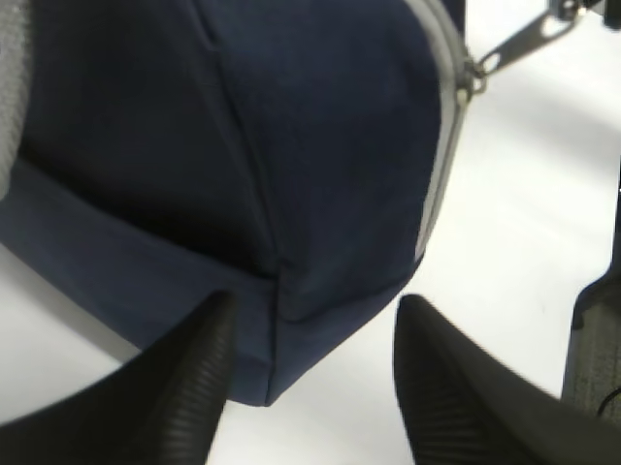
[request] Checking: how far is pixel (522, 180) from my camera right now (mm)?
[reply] ~403 millimetres
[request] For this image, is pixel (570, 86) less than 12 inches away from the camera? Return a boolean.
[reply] false
